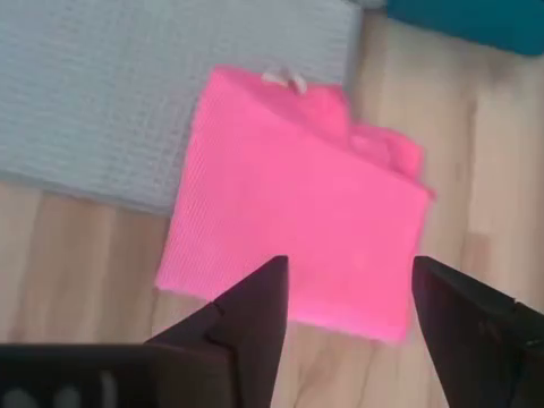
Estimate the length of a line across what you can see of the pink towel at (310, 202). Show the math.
True span ≈ 18.0 cm
Opposite edges: (183, 173), (422, 228)
Apparent span = sqrt((422 - 183)^2 + (228 - 173)^2) = 245 px
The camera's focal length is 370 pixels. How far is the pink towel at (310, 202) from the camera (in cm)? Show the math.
Distance = focal length * true span / apparent span = 370 * 18.0 / 245 = 27.2 cm
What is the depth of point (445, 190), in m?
0.301
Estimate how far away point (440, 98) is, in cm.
30.7
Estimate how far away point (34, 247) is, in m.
0.225
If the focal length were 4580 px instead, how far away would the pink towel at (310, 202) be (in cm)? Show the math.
Distance = focal length * true span / apparent span = 4580 * 18.0 / 245 = 336.5 cm
